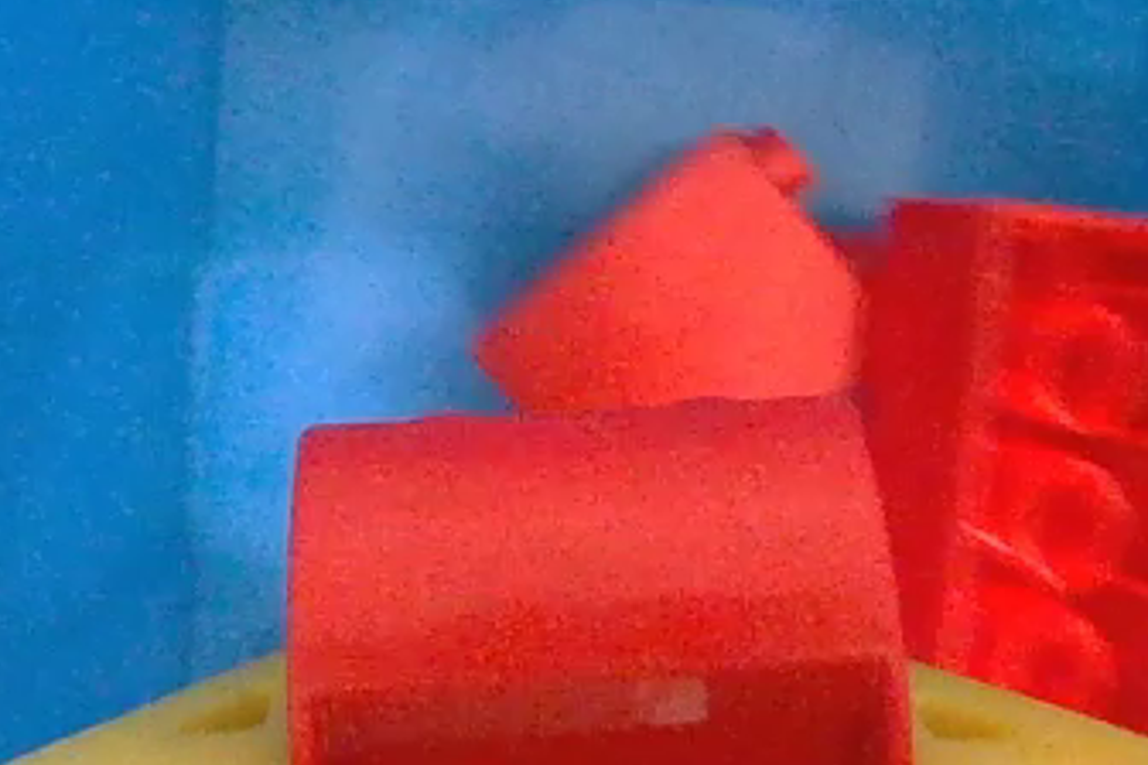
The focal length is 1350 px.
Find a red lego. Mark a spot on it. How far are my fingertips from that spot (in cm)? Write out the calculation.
Where the fingertips would meet: at (595, 738), depth ≈ 9.3 cm
Red lego: at (603, 694), depth ≈ 6.6 cm
Forward = object depth − fingertip depth = 6.6 − 9.3 = -2.7 cm
Right of the fingertips ≈ 0.0 cm
Down from the fingertips ≈ -1.2 cm
Total distance = √(forward² + right² + down²) = √((-2.7)² + 0.0² + (-1.2)²) = 3.0 cm
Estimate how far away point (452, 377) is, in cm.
17.8
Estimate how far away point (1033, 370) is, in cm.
14.3
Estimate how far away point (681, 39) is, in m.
0.180
